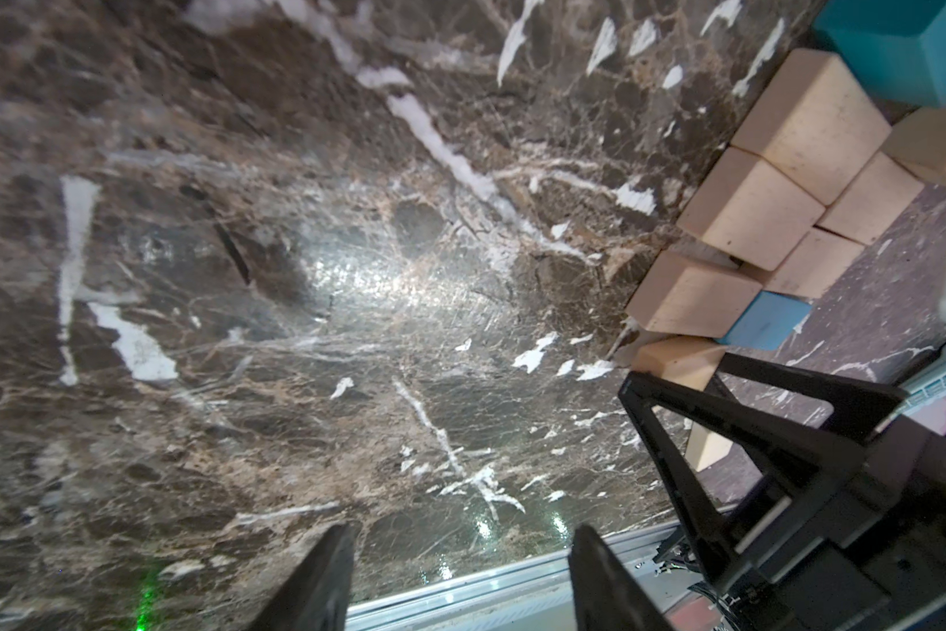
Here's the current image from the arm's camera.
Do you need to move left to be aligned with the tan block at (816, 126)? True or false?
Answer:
False
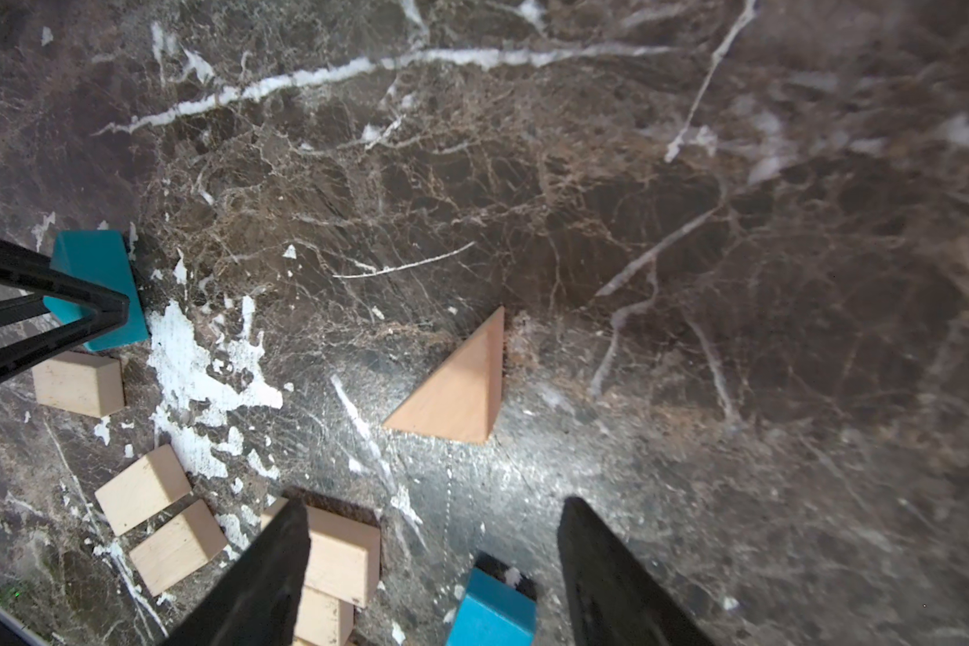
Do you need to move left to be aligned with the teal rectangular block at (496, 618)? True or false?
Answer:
False
